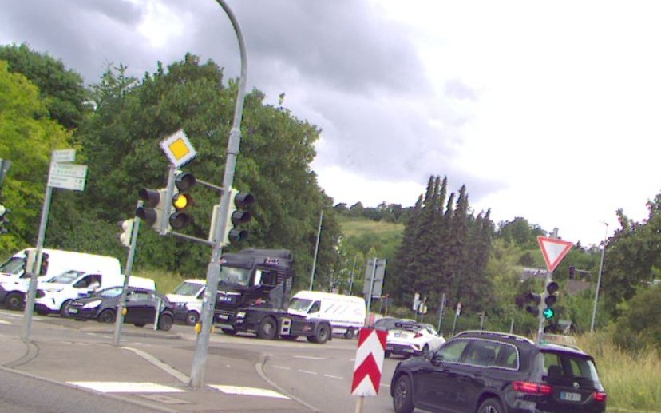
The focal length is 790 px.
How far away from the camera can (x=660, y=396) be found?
70.7ft

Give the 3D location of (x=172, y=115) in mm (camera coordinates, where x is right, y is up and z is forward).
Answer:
(-10931, 5988, 58783)

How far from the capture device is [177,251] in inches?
2251

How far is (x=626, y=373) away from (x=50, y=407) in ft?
56.8

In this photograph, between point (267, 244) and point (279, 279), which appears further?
point (267, 244)

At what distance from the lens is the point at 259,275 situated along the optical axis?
3297cm

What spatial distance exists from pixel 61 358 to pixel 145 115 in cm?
4647

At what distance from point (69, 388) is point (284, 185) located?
56.1m

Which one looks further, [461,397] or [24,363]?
[24,363]

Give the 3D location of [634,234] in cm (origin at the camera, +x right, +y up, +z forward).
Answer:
(1713, -145, 4304)

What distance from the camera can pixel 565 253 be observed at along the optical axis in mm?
17420

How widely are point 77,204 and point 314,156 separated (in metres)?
18.5

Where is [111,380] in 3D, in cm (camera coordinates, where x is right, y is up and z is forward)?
(-334, -260, 1233)

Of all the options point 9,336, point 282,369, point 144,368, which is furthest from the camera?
point 282,369

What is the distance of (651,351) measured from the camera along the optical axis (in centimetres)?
2408

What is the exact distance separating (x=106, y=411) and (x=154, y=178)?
49.7 meters

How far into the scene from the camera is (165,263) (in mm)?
56856

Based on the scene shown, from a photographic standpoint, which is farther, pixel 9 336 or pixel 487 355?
pixel 9 336

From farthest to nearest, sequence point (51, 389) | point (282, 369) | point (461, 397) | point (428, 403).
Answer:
1. point (282, 369)
2. point (428, 403)
3. point (461, 397)
4. point (51, 389)

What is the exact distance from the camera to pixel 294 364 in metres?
21.5

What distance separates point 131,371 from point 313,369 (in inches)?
307

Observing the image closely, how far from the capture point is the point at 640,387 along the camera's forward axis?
21609 millimetres

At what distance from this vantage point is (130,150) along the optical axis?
64267mm
